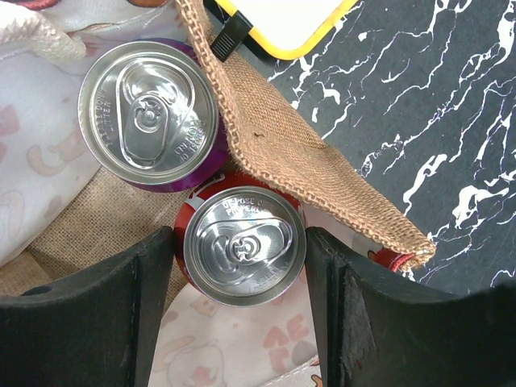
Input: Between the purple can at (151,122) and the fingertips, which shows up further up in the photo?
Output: The purple can at (151,122)
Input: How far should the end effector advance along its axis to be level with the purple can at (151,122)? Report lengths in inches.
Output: 0.7 in
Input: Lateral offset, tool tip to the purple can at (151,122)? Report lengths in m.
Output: Left by 0.033 m
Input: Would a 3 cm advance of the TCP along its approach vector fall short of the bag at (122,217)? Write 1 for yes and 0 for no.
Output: 1
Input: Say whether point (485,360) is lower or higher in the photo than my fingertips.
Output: Lower
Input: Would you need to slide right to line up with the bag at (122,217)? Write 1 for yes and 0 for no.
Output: 0
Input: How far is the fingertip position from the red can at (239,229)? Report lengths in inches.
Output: 0.6 in
